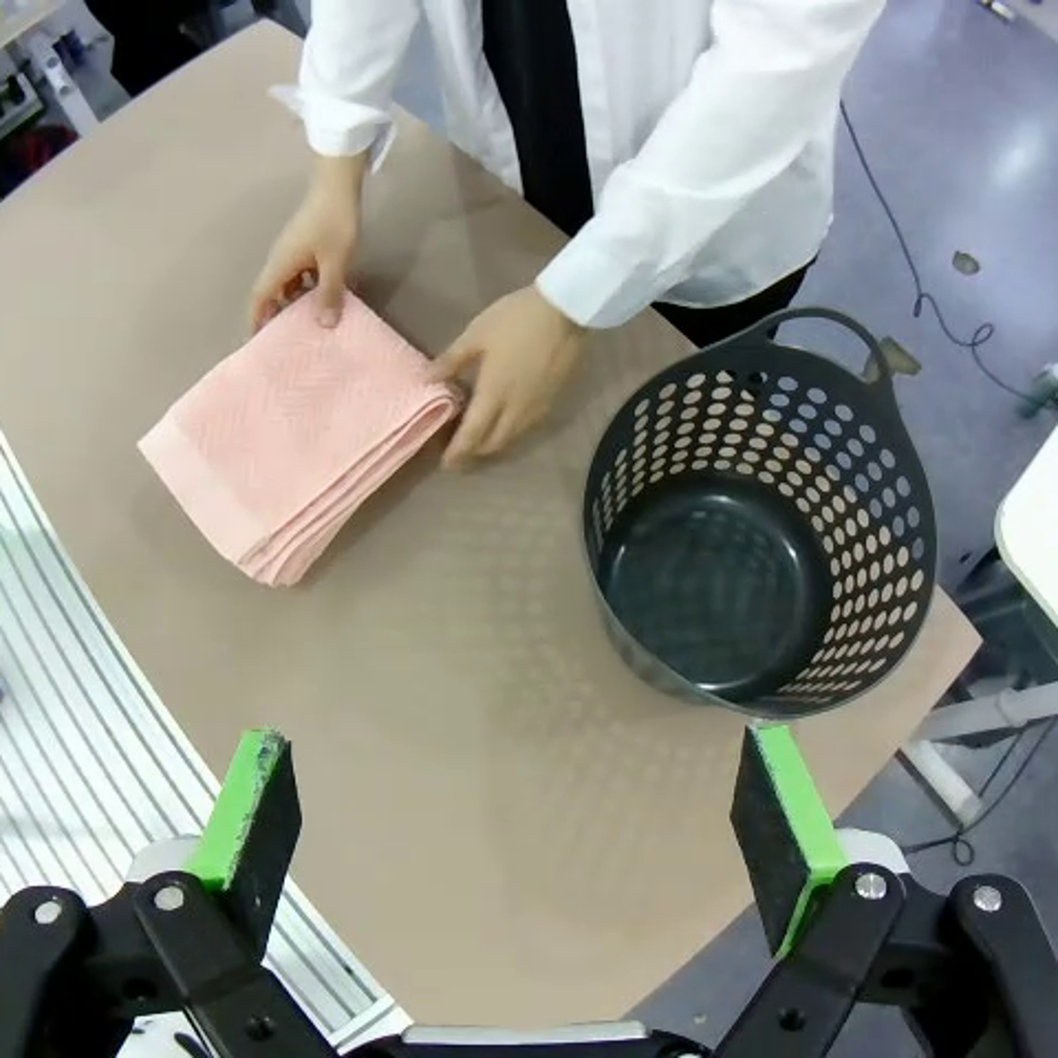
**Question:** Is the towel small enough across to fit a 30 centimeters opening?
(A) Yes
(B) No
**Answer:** (A)

